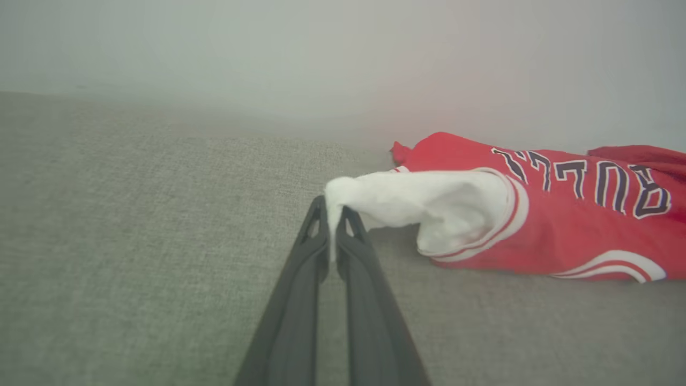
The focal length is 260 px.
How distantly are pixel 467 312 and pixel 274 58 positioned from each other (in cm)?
33.6

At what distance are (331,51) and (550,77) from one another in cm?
29.2

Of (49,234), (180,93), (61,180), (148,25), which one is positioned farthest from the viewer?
(180,93)

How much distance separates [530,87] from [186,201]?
1.395 feet

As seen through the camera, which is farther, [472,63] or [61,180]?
[472,63]

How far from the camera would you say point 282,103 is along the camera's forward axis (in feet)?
1.229

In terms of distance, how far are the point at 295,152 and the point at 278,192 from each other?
0.053 meters

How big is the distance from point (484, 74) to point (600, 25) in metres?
0.139

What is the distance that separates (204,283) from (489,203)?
5.90 inches

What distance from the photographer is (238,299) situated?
5.12 inches

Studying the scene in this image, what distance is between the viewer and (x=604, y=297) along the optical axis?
0.636 feet

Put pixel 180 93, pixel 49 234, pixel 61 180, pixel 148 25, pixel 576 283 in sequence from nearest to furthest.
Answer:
pixel 49 234 < pixel 61 180 < pixel 576 283 < pixel 148 25 < pixel 180 93

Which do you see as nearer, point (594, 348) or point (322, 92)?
point (594, 348)

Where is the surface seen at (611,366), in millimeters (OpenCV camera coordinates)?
(174, 117, 152)

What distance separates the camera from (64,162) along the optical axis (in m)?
0.162

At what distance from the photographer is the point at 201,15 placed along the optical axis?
0.298m

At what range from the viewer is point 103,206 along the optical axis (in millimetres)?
147

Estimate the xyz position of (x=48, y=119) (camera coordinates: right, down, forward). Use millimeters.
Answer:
(-222, -50, 187)

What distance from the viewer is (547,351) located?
0.151m

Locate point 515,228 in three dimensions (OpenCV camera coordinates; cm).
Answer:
(9.8, 2.5, 14.4)

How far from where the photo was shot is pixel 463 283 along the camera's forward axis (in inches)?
6.71

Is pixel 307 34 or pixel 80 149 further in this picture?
pixel 307 34

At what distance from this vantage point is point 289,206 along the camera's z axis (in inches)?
7.14
